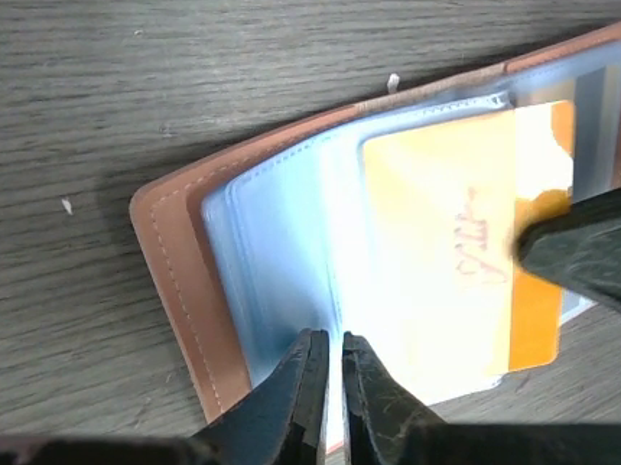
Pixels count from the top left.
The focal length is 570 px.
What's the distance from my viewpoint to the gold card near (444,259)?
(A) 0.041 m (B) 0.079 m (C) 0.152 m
(C) 0.152 m
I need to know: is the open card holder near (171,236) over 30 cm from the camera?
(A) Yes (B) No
(B) No
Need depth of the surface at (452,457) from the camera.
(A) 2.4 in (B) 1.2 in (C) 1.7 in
(B) 1.2 in
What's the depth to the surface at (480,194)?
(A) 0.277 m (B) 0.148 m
(B) 0.148 m
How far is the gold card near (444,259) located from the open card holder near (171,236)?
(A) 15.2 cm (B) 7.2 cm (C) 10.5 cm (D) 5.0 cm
(B) 7.2 cm
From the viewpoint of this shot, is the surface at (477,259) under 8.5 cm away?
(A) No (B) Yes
(A) No
